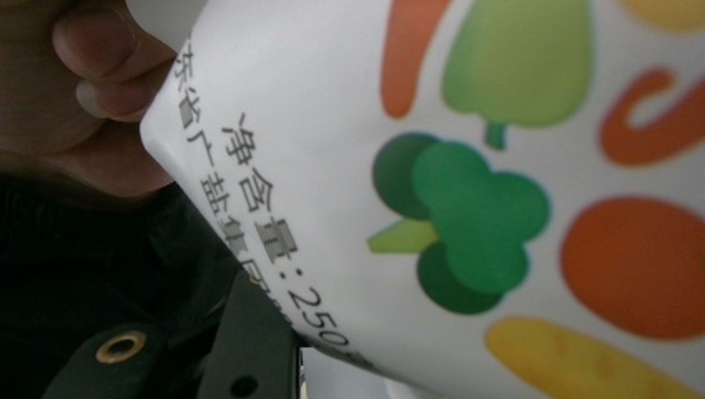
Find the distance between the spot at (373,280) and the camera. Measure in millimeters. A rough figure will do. Depth: 62 mm.
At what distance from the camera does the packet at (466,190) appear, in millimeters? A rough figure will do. Around 50 mm.
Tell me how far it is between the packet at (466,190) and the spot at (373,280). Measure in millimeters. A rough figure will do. approx 23 mm
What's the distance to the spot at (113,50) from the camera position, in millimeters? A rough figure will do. Depth: 102 mm.
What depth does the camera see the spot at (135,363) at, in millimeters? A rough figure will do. 71 mm from the camera.
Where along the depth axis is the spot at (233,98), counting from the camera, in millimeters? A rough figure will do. The depth is 65 mm.
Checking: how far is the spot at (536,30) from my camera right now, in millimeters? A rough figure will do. It's roughly 41 mm from the lens.
